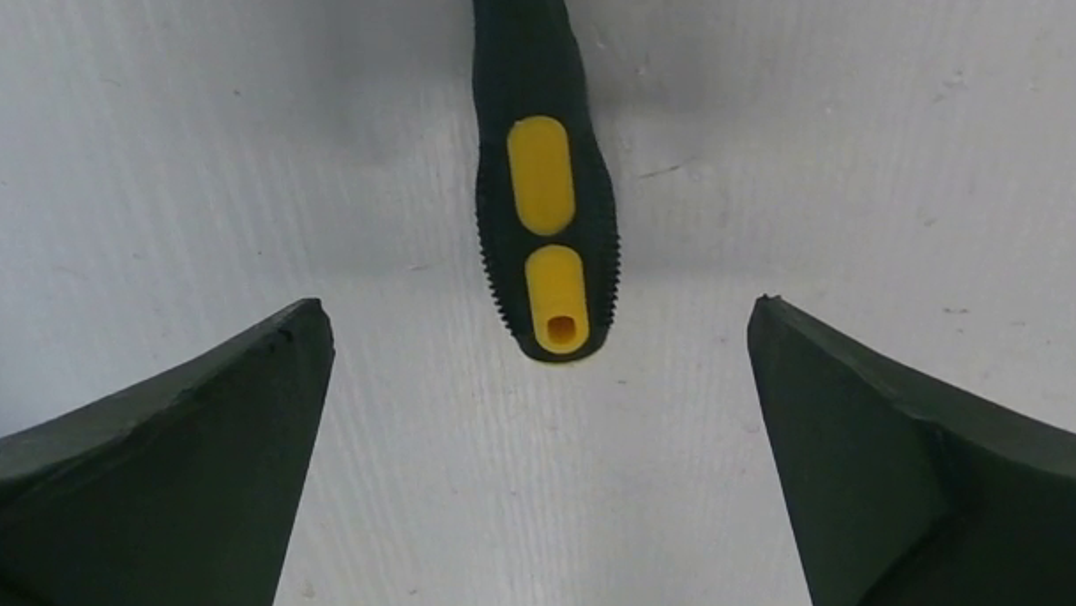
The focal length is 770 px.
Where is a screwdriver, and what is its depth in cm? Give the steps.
Position in the image: (538, 188)
Edge pixels: (472, 76), (581, 65)
Apparent span = sqrt((581 - 472)**2 + (76 - 65)**2) = 110 px
Real span ~ 2.1 cm
Depth = focal length * real span / apparent span = 770 * 2.1 / 110 = 14.7 cm
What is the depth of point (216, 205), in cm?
18.1
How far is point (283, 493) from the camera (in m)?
0.12
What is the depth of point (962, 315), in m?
0.20
